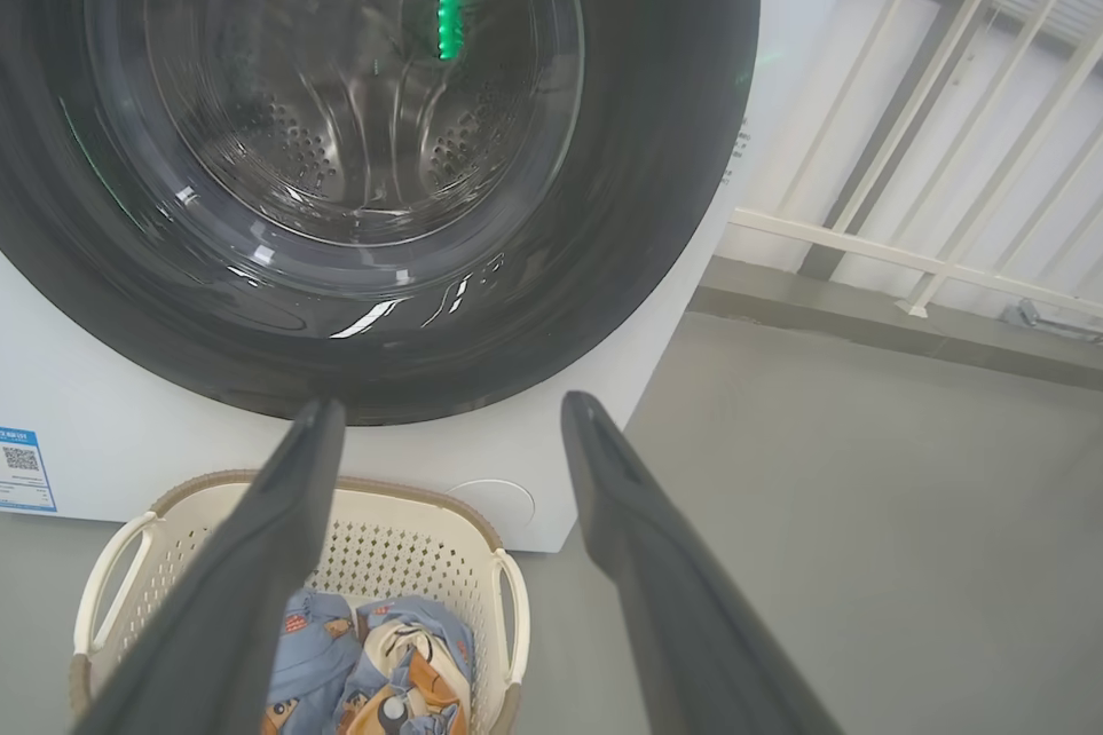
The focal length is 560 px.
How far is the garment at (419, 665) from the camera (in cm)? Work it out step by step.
Physical size ≈ 9.0 cm
Edges: (356, 665), (472, 665)
Size in the image = 472 - 356 = 116 px
Distance from the camera = focal length * physical size / size in the image = 560 * 9.0 / 116 = 43.4 cm
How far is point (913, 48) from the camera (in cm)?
125.4
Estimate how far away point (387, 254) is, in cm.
44.3
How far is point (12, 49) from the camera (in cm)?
30.0
